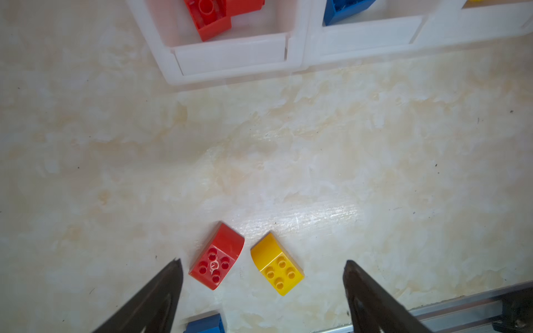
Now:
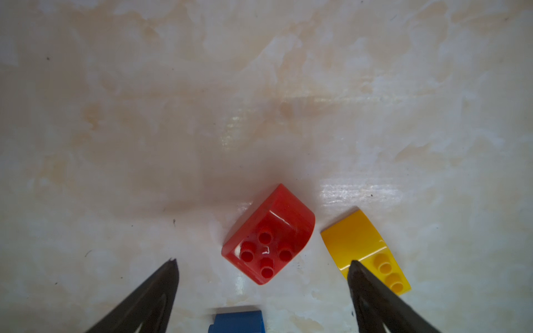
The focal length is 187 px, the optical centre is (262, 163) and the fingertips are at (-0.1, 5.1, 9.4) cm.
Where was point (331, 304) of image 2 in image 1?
[265, 299]
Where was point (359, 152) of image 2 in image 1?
[263, 200]
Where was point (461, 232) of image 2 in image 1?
[329, 238]
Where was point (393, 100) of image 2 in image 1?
[275, 172]
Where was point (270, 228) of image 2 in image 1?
[215, 250]
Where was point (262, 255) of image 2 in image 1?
[212, 268]
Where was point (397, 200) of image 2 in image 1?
[290, 223]
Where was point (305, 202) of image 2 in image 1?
[238, 231]
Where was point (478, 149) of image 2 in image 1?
[324, 191]
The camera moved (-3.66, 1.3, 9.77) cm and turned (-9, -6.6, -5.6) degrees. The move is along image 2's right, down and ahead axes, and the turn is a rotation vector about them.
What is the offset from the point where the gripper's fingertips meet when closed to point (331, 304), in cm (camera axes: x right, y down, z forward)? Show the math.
Same point in image 1: (265, 299)
Lens distortion: small
Without the rotation = (265, 299) rotated by (9, 6.6, 5.6) degrees = (275, 260)
Parallax in x = 275 − 331 = -56 px
Pixels from centre = 275 − 262 = 13 px
Depth = (focal length × move right − pixels from centre × move ahead) ÷ parallax = (187 × (-3.66) − 13 × 9.77) ÷ (-56) = (-684.42 − 127.01) ÷ (-56) = -811.43 ÷ (-56) = 14.5 cm
Right of the camera ≈ 5.3 cm
Down from the camera ≈ 10.3 cm
From the fingertips = (right, down, depth) − fingertips = (5.3, 10.3, 14.5) − (-0.1, 5.1, 9.4) = (5.4, 5.2, 5.1) cm
If I closed now, would that point be between the fingertips? no
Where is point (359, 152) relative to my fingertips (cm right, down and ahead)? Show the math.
Same point in image 1: (263, 200)
Lens distortion: small
Without the rotation = (263, 200) rotated by (9, 6.6, 5.6) degrees = (282, 171)
Parallax in x = 282 − 359 = -77 px
Pixels from centre = 282 − 262 = 20 px
Depth = (focal length × move right − pixels from centre × move ahead) ÷ parallax = (187 × (-3.66) − 20 × 9.77) ÷ (-77) = (-684.42 − 195.4) ÷ (-77) = -879.82 ÷ (-77) = 11.4 cm
Right of the camera = (x − centre x) × depth ÷ focal length = (359 − 262) × 11.4 ÷ 187 = 5.9 cm
Down from the camera = (y − centre y) × depth ÷ focal length = (152 − 163) × 11.4 ÷ 187 = -0.7 cm
From the fingertips = (right, down, depth) − fingertips = (5.9, -0.7, 11.4) − (-0.1, 5.1, 9.4) = (6.0, -5.8, 2.0) cm
If I closed now, would that point be between the fingertips? no
